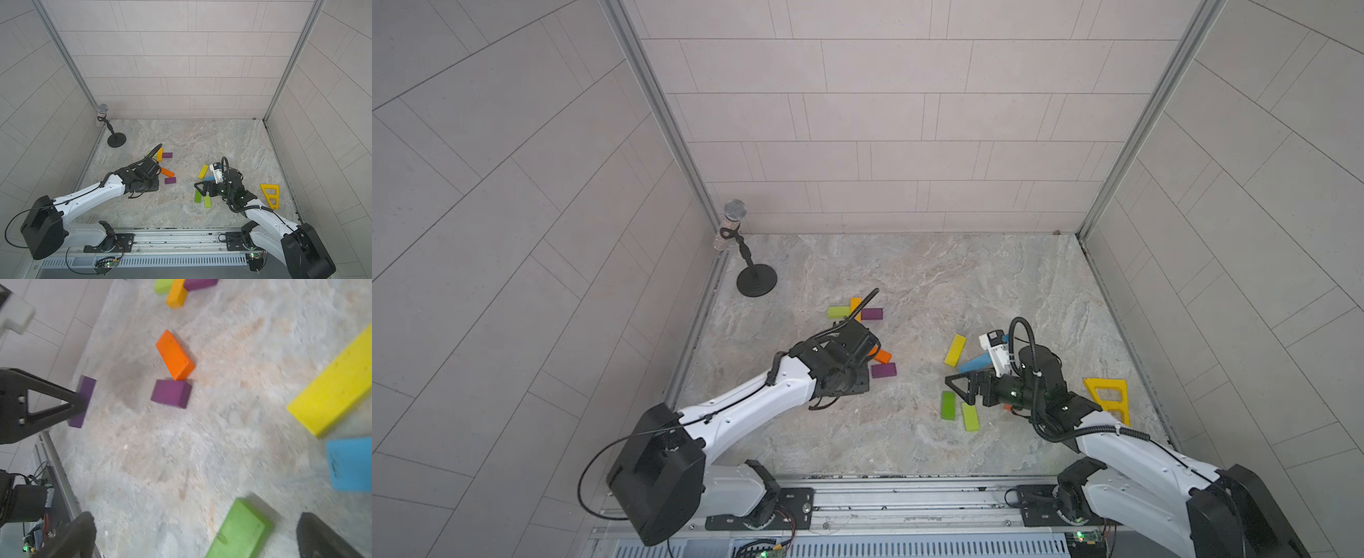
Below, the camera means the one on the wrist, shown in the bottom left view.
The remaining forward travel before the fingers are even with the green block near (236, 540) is 3.5 centimetres.
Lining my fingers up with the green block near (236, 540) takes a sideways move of 3.0 centimetres to the right.
